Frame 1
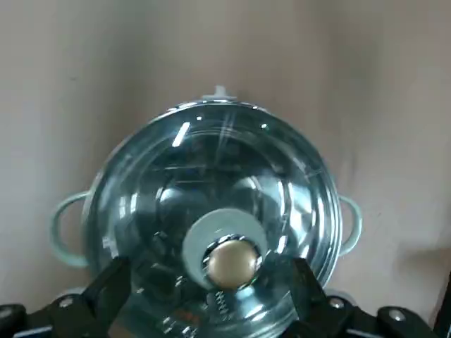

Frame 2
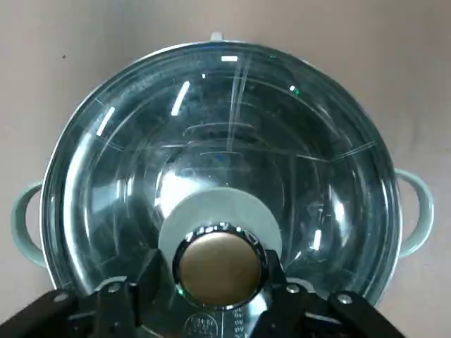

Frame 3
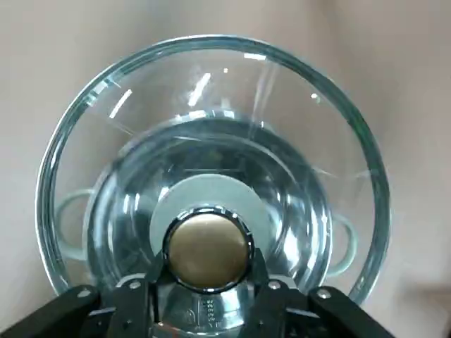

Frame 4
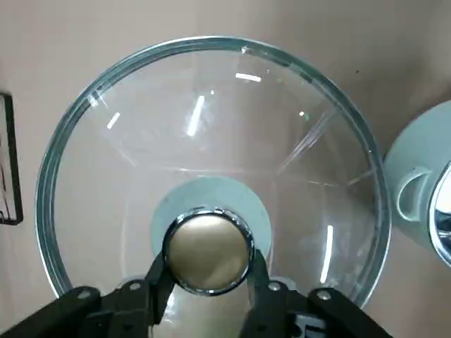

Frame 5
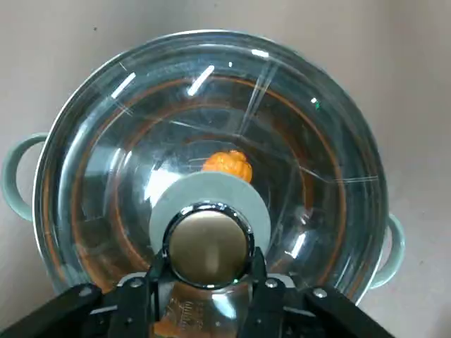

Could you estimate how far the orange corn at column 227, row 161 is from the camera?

Looks like 0.218 meters.

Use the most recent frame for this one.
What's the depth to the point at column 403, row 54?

I'd estimate 0.324 meters.

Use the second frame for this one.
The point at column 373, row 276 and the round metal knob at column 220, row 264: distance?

roughly 0.113 meters

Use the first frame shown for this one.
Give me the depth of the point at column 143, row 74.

Roughly 0.355 meters from the viewpoint.

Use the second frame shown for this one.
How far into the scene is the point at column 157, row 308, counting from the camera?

It's about 0.162 meters away.

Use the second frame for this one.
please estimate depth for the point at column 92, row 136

Approximately 0.177 meters.

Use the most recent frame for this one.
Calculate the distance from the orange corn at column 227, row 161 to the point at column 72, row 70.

Around 0.229 meters.

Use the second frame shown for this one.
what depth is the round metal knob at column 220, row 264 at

Looks like 0.125 meters.

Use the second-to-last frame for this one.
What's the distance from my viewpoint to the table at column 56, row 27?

Estimated at 0.400 meters.

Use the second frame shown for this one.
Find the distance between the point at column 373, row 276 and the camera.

It's 0.175 meters away.

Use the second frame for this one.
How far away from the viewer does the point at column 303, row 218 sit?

0.183 meters or so.

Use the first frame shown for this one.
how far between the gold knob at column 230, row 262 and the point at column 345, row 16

Straight line: 0.388 meters.

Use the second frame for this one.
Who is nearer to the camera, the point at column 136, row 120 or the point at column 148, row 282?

The point at column 148, row 282.

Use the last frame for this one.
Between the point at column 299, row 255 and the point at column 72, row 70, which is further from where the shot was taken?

The point at column 72, row 70 is further.

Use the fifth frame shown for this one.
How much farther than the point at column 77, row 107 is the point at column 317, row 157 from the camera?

The point at column 317, row 157 is farther by 0.027 meters.

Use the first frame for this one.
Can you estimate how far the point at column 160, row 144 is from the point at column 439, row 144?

That's roughly 0.450 meters.

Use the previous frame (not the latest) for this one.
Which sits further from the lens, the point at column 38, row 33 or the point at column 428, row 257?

The point at column 428, row 257 is the farther one.

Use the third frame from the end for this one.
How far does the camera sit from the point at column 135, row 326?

Close to 0.079 meters.

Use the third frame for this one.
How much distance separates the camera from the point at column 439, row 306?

The point at column 439, row 306 sits about 0.454 meters away.

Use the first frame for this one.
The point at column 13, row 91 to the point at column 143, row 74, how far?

Looks like 0.157 meters.

